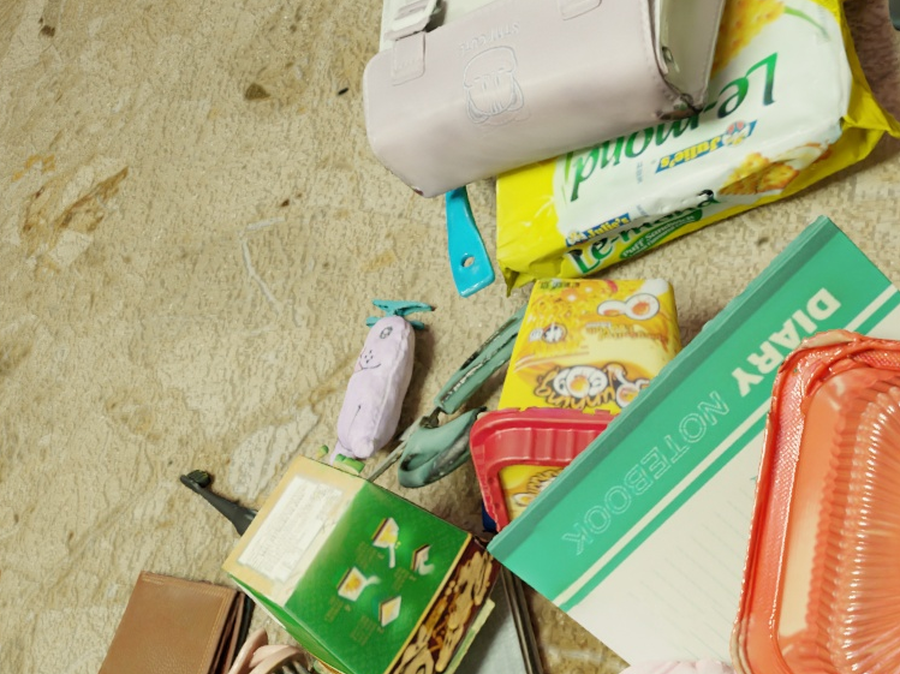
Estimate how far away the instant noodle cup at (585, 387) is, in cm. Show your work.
Edge pixels: (670, 283), (476, 477)
Actual size ≈ 14.5 cm
Size in pixels = √((670 - 476)² + (477 - 283)²) = 274 px
Focal length ≈ 1100 px
Distance = focal length × actual size / size in pixels = 1100 × 14.5 / 274 = 58.2 cm
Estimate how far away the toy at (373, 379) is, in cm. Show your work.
Edge pixels: (398, 315), (357, 460)
Actual size ≈ 10.1 cm
Size in pixels = √((398 - 357)² + (460 - 315)²) = 151 px
Distance = focal length × actual size / size in pixels = 1100 × 10.1 / 151 = 73.6 cm
